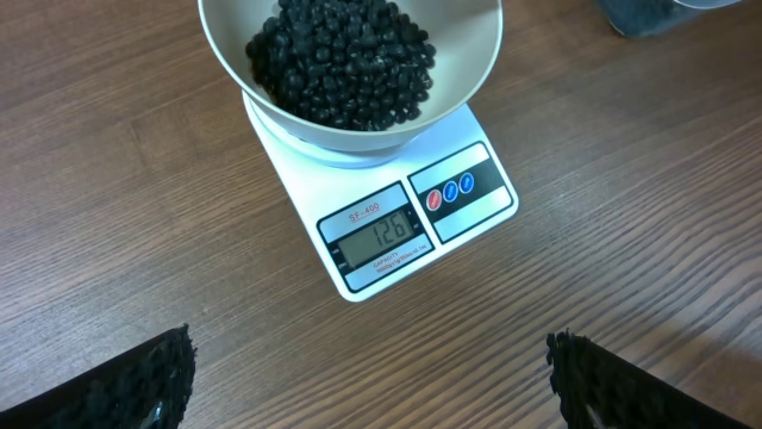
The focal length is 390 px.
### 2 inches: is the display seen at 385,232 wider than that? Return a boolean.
False

